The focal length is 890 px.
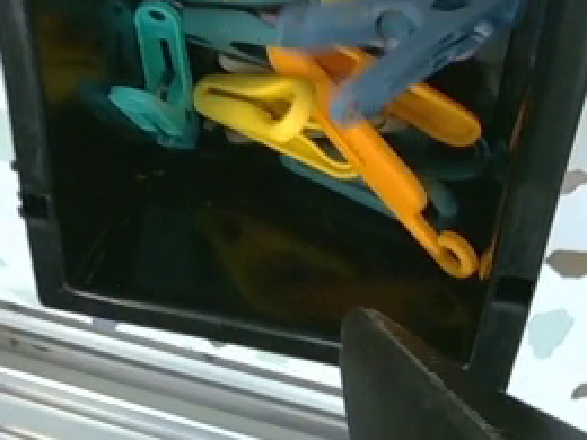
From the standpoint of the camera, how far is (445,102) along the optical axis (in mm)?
232

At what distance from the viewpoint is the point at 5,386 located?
0.387 metres

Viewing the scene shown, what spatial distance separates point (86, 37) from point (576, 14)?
0.112 meters

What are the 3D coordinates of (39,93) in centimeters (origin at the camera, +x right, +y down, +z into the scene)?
(-5.7, -2.8, 19.4)

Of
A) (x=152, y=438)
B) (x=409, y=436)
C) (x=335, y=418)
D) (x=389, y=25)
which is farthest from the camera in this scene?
(x=152, y=438)

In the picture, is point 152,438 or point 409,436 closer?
point 409,436

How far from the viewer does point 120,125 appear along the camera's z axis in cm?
24.1

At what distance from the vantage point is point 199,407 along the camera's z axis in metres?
0.366

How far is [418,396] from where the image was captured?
0.107 m

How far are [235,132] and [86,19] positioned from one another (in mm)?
67

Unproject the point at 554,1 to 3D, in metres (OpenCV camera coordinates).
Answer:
(0.044, -0.038, 0.160)

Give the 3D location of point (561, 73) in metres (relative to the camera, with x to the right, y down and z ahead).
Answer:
(0.047, -0.026, 0.166)

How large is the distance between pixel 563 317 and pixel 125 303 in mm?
147

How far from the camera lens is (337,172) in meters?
0.243

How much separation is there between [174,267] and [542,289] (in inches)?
4.83

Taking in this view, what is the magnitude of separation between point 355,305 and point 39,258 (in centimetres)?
8.1

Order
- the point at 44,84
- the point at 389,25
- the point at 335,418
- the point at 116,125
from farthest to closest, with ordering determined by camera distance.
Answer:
the point at 335,418 > the point at 116,125 > the point at 389,25 > the point at 44,84

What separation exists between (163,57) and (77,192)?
0.049 meters

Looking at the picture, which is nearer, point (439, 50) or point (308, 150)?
point (439, 50)

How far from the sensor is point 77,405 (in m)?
0.380

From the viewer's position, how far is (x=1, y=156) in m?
0.309

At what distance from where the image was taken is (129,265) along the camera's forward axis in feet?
0.769

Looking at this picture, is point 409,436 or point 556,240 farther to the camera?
point 556,240
